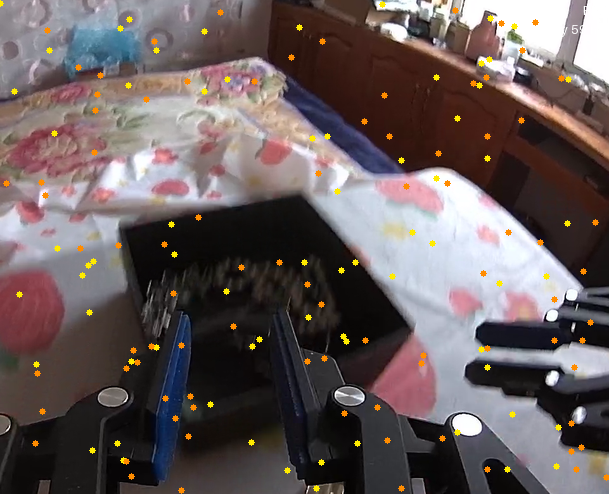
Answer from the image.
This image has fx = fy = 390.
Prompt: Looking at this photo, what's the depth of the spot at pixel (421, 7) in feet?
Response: 5 feet

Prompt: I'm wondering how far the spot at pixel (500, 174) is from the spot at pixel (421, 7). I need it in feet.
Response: 3 feet

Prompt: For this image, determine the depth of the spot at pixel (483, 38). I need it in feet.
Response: 4 feet

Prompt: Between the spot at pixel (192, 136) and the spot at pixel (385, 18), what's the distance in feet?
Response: 4 feet

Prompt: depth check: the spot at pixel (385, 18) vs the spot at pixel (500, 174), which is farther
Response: the spot at pixel (385, 18)

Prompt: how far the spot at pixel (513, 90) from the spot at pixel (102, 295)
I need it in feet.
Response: 5 feet

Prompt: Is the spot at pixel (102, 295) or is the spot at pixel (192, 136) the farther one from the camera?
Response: the spot at pixel (192, 136)

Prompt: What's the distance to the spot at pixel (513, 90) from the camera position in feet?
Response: 4 feet

